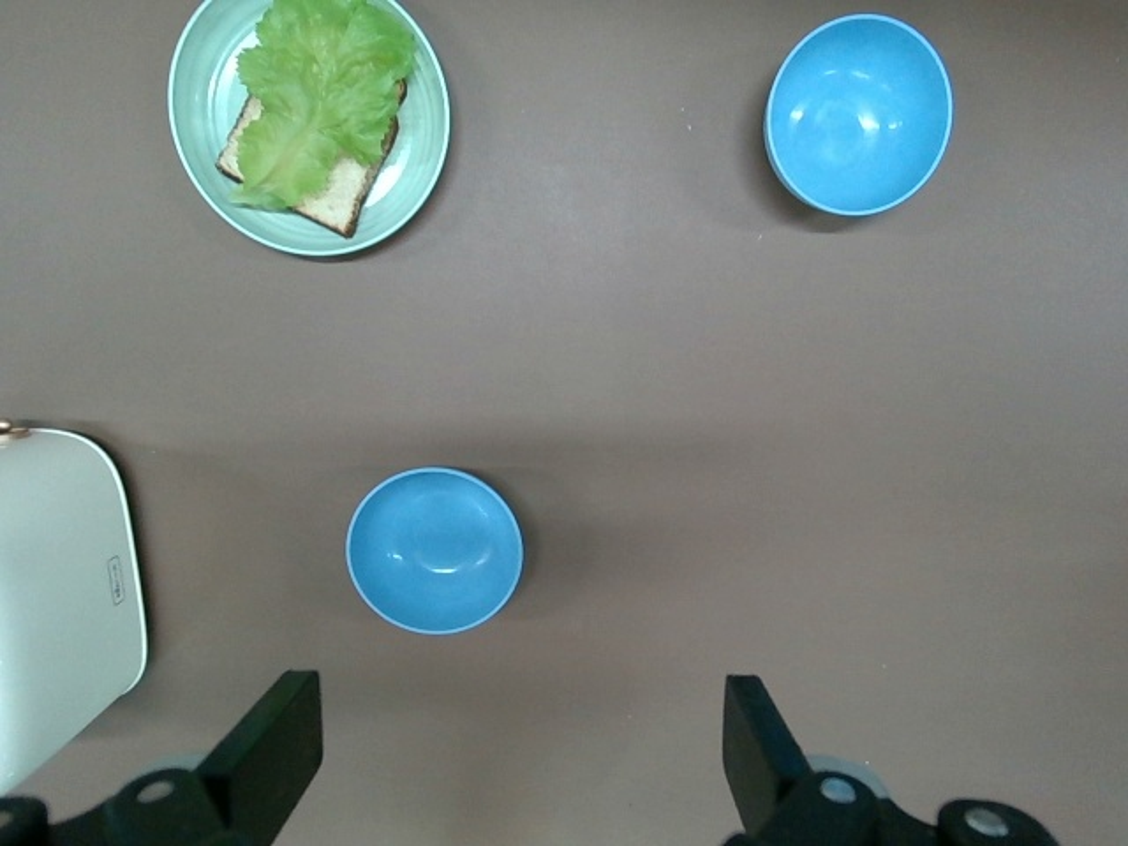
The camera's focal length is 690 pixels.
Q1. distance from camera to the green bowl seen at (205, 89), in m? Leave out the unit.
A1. 0.494

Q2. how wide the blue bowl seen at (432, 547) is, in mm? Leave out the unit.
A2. 135

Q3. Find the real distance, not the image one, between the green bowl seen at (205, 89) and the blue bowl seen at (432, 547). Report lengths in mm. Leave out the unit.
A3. 385

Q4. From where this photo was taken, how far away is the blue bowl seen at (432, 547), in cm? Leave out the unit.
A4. 56.8

